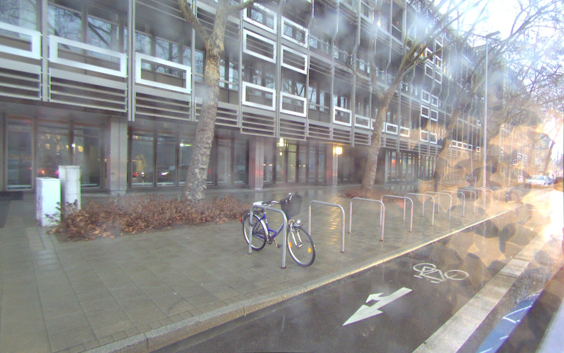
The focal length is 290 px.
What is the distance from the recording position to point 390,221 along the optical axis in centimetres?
857

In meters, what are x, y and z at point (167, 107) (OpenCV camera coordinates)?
(-4.90, -2.81, 12.90)

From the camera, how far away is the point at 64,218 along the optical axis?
19.1 feet

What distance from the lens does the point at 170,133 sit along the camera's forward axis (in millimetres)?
16471

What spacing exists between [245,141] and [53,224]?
15.8 meters

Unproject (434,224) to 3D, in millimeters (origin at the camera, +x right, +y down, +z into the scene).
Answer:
(4521, 1414, 8438)

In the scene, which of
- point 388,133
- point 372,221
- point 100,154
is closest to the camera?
point 372,221

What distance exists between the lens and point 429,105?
31229mm

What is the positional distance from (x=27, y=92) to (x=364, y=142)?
63.6ft

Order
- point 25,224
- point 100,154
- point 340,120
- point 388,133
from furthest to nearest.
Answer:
point 388,133
point 340,120
point 100,154
point 25,224

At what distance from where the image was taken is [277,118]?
52.2 ft

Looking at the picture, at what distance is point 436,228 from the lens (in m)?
8.03

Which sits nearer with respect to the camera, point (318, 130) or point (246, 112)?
point (246, 112)

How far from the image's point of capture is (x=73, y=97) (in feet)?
34.6

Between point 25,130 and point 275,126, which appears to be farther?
point 275,126

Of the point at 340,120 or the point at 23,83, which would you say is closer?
the point at 23,83

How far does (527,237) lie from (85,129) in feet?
60.9

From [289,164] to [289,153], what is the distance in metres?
2.15

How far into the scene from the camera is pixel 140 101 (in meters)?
12.1

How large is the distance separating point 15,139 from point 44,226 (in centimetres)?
1447

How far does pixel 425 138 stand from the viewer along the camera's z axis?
3020cm

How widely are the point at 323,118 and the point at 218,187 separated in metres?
8.70

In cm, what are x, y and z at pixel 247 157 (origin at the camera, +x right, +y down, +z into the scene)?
(-209, -103, 1997)
